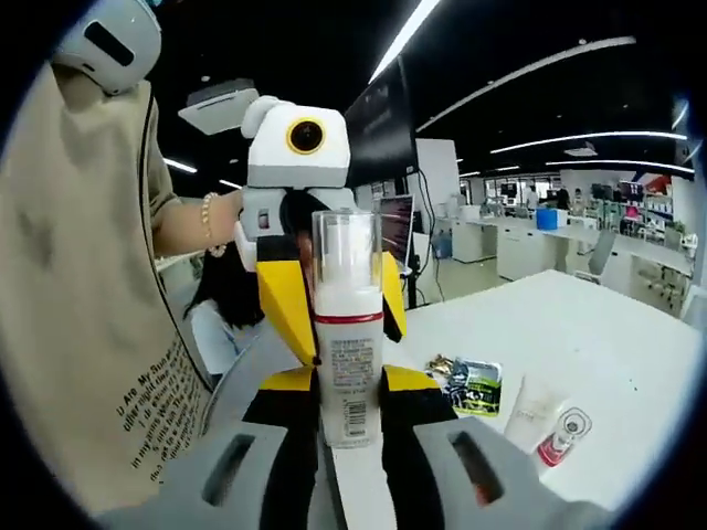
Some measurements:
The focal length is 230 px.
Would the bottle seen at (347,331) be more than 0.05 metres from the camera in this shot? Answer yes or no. Yes
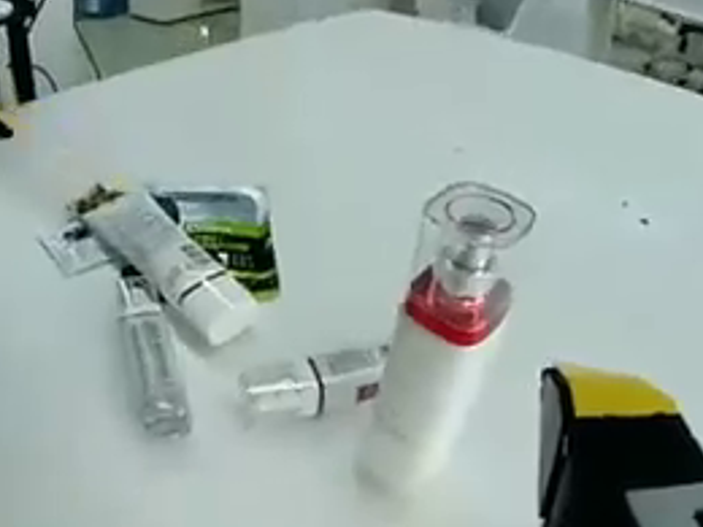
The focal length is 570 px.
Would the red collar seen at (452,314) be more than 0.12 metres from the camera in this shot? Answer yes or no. Yes
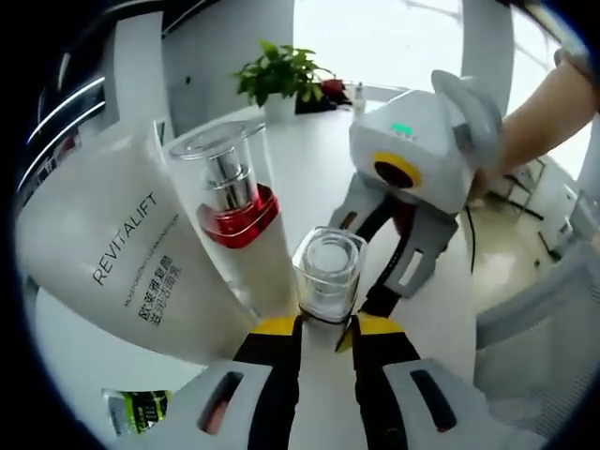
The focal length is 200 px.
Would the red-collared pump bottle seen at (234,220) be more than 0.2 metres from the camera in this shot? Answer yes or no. No
